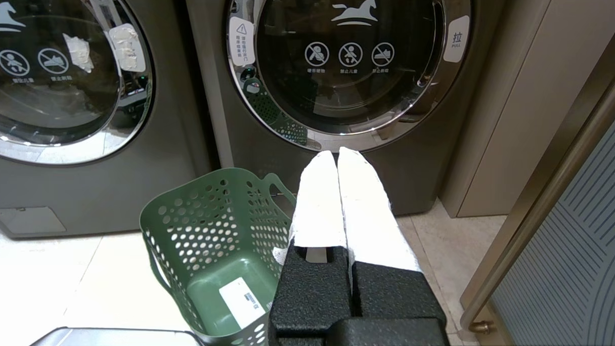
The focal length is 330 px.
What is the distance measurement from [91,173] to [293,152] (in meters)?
0.53

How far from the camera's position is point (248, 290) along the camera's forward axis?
2.830ft

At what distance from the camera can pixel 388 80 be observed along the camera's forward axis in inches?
29.34

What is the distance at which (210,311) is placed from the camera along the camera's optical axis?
82.1 centimetres

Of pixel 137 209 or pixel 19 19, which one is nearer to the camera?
pixel 19 19

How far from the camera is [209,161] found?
0.91 m

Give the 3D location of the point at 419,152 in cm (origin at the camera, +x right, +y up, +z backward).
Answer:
(30.5, 5.6, -88.2)

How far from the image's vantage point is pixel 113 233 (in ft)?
3.27

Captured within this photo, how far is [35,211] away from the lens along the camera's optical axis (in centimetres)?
90.3

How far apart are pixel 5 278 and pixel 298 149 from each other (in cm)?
87.9

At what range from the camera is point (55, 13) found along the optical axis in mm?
621

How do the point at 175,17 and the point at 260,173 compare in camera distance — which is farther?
the point at 260,173

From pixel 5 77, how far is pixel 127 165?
0.29 metres

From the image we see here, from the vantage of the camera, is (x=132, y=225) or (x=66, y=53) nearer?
(x=66, y=53)

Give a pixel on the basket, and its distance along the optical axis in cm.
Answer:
[212, 242], 85.9 cm

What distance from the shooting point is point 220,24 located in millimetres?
639

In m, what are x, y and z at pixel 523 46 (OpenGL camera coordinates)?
(0.470, 0.276, -0.696)

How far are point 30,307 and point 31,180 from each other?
1.063ft
